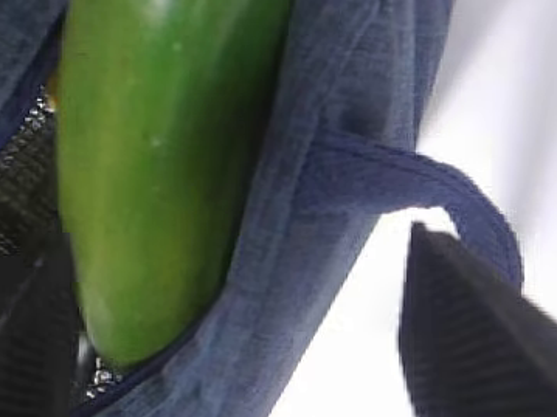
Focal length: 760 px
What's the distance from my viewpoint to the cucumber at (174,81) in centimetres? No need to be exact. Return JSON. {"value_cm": 14}
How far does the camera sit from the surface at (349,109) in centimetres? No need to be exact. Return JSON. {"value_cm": 15}
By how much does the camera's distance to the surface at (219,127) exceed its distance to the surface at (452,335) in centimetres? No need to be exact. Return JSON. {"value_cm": 5}
